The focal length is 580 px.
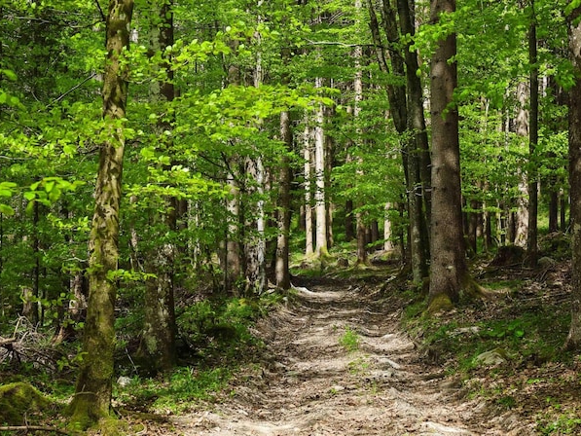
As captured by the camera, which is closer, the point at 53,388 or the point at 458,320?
the point at 53,388

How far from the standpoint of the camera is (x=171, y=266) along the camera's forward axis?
969 cm

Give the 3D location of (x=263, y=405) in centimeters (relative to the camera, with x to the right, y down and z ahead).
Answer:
(-40, 277, 863)

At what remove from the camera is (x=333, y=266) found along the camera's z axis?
103 feet

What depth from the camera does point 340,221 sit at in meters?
49.3

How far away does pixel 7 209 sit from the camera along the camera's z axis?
10.6 feet

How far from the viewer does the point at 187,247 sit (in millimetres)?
14959

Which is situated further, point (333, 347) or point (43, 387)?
point (333, 347)

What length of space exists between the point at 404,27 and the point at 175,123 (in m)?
12.1

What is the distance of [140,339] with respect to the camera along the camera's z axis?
10.4m

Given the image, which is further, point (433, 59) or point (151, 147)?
point (433, 59)

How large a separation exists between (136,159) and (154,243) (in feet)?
4.85

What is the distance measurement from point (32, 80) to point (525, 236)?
18210mm

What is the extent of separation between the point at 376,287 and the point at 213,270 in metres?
10.5

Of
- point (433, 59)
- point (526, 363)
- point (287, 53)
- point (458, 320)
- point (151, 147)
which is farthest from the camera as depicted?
point (287, 53)

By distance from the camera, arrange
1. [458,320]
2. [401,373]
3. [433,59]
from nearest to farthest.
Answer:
[401,373]
[458,320]
[433,59]

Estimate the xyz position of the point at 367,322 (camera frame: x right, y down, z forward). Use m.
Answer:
(2.09, 2.84, 15.74)

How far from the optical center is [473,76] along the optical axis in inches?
803

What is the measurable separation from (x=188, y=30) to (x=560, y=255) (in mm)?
14274

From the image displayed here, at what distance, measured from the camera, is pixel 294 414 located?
7981mm

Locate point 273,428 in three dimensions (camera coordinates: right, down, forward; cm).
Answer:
(-21, 264, 732)

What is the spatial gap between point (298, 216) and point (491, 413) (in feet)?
136

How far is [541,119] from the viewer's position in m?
23.7
